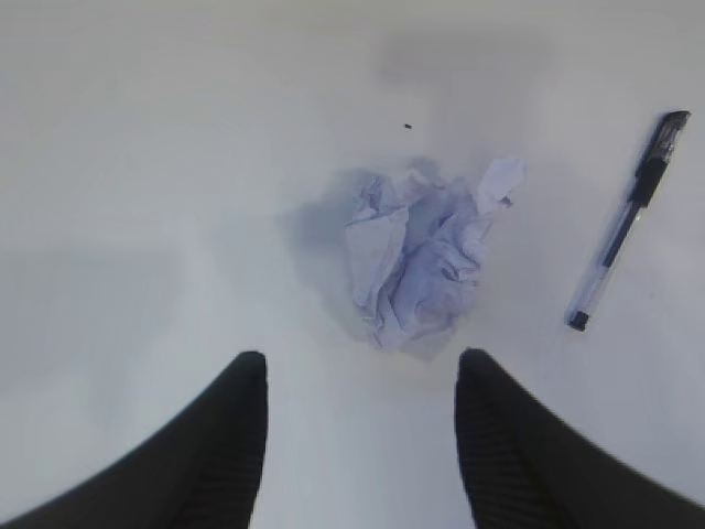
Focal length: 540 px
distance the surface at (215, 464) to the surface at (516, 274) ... 24.9 centimeters
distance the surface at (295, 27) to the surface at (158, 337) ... 18.8 centimeters
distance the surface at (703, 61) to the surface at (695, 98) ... 2.7 centimeters
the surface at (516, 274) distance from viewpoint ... 30.4 centimeters
